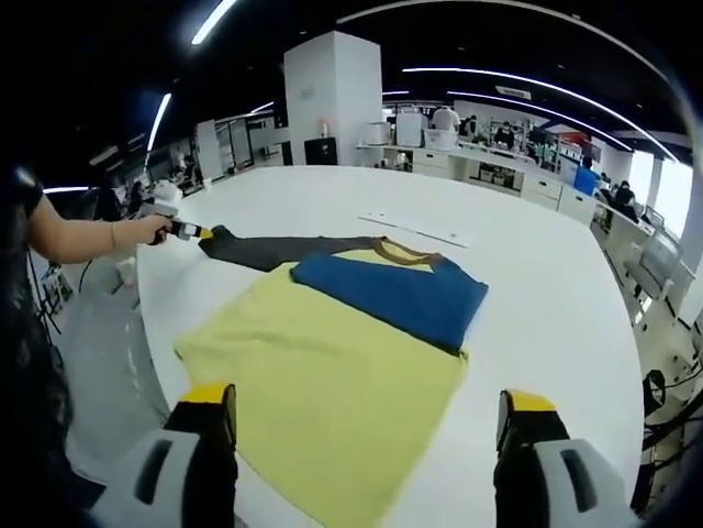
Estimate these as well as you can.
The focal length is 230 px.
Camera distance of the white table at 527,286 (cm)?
34.4
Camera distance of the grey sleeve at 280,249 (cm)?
47.9
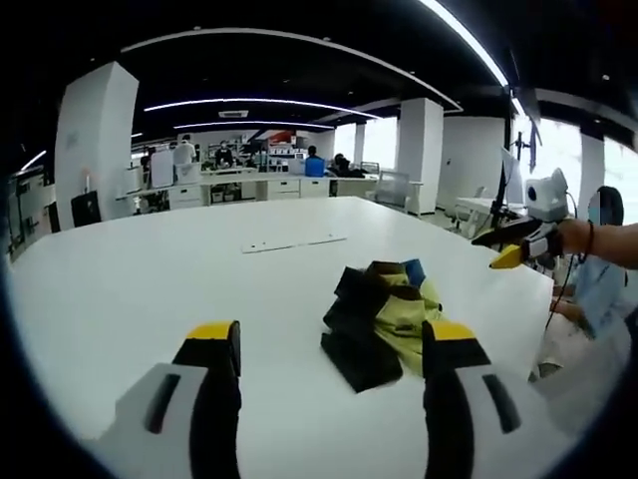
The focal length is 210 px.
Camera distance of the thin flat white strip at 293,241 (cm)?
57.0
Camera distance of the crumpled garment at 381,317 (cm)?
25.9
